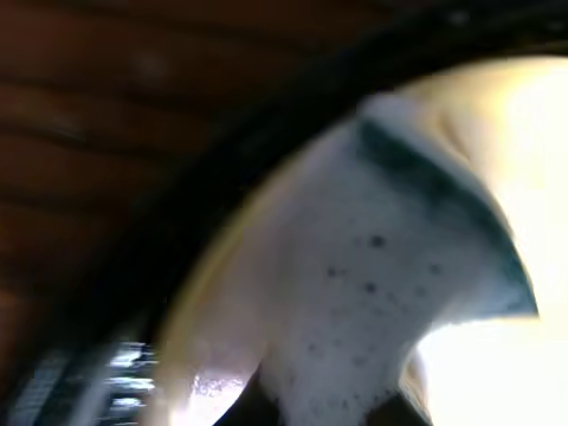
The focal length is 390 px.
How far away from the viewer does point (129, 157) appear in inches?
3.36

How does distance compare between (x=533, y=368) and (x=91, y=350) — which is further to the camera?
(x=533, y=368)

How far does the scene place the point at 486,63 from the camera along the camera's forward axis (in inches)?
3.64

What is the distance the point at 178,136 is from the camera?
86 millimetres

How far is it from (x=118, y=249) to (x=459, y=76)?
0.092 meters

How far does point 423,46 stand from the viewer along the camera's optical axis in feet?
0.294

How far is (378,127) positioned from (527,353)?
0.349 feet

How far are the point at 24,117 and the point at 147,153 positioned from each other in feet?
0.075

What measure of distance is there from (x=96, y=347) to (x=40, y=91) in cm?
5.9

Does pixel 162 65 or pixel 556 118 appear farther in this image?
pixel 556 118

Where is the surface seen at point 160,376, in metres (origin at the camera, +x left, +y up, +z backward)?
(0.031, -0.042, -0.100)

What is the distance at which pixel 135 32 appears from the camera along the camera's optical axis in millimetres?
79

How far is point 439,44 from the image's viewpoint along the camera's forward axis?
0.295 feet

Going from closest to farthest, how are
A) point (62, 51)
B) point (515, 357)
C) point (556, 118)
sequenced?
point (62, 51)
point (556, 118)
point (515, 357)

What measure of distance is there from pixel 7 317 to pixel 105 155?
1.67 inches

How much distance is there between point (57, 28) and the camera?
3.02 inches

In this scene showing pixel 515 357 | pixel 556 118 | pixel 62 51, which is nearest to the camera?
pixel 62 51

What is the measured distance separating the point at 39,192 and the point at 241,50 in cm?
5.1

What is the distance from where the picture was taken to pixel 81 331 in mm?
96

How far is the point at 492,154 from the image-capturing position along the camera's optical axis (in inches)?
4.05

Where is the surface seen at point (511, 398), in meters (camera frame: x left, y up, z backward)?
(-0.085, -0.069, -0.134)

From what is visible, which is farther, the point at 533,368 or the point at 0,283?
the point at 533,368

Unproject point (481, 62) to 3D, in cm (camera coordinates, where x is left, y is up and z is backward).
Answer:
(-5.0, 3.8, -9.2)
